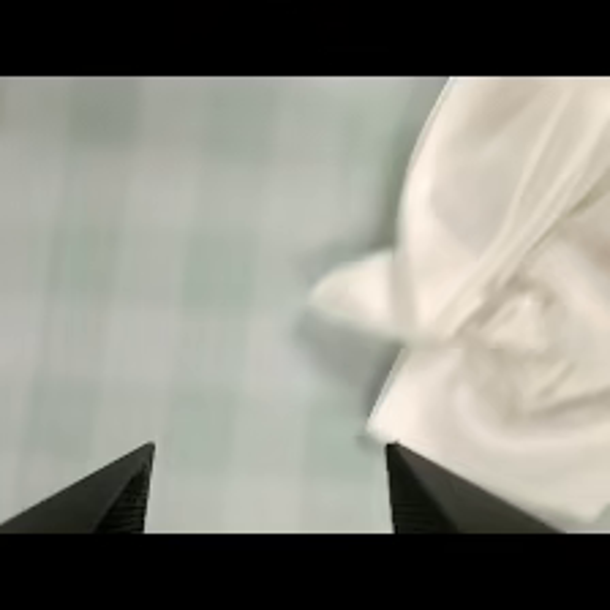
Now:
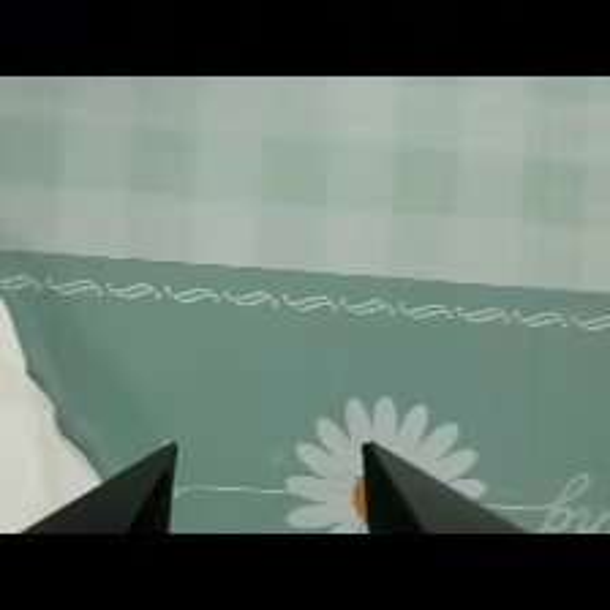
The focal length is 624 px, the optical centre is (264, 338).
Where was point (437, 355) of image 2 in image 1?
out of view
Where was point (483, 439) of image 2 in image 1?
out of view
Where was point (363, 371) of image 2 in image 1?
out of view
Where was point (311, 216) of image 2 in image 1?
[353, 473]
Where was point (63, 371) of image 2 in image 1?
out of view
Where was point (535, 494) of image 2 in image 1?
out of view
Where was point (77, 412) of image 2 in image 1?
out of view
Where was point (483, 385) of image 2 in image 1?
out of view
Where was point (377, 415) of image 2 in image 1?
out of view
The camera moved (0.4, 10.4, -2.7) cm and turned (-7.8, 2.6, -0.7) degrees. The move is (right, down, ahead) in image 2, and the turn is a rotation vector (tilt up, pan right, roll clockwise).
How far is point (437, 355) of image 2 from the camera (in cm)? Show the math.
Match in image 1: out of view, so can't triangulate
Depth ≈ 39.1 cm
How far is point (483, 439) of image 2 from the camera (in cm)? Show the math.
Match in image 1: out of view, so can't triangulate
Depth ≈ 39.1 cm
